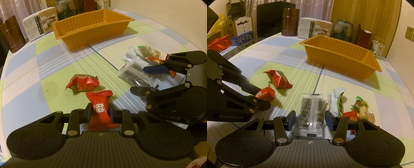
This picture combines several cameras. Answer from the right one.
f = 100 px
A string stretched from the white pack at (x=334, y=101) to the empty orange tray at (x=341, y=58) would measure 14.9 centimetres.
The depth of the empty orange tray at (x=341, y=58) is 26.3 centimetres.
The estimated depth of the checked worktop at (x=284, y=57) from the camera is 33.2 centimetres.
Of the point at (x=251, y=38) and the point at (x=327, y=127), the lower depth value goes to the point at (x=327, y=127).
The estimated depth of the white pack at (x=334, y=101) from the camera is 17.8 centimetres.
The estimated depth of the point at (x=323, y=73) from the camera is 28.5 centimetres.
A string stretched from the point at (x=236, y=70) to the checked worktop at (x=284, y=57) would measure 21.5 centimetres.
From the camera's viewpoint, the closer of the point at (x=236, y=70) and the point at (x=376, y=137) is the point at (x=376, y=137).
